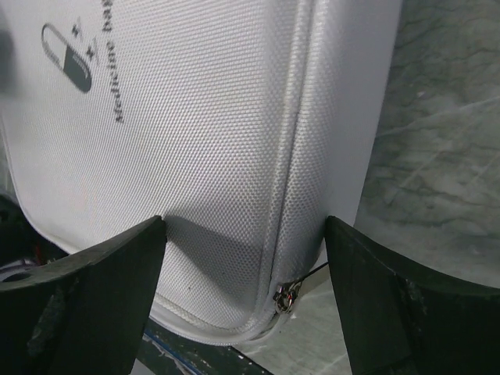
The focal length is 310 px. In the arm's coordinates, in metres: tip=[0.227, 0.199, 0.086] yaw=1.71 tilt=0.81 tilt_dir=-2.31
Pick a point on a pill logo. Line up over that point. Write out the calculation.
Pill logo: pixel (61, 54)
Going straight down, the gripper lands at: (245, 224)
Gap right in the image ≈ -0.090 m
Gap up in the image ≈ 0.080 m
Image right, in the arm's axes = (cos(yaw), sin(yaw)) = (cos(1.71), sin(1.71)) = (-0.139, 0.990)
Image up, in the arm's axes = (-sin(yaw), cos(yaw)) = (-0.990, -0.139)
Move = gap right × image right + gap up × image up = -0.090 × (-0.139, 0.990) + 0.080 × (-0.990, -0.139) = (-0.067, -0.100) m
Goal = tip + move = (0.227, 0.199) + (-0.067, -0.100) = (0.160, 0.099) m
Length of the move = √((-0.067)² + (-0.100)²) = 0.120 m
Already lined up (within 0.02 m)? 0.120 ≥ 0.02, so no
